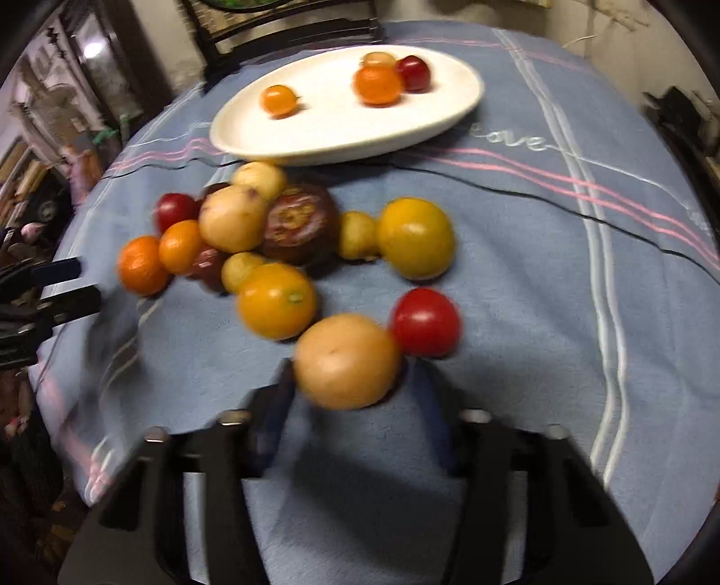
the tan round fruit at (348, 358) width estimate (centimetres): 4.4
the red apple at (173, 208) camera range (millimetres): 169
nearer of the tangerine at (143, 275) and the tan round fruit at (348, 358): tan round fruit
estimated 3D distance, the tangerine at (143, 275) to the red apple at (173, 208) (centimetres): 5.6
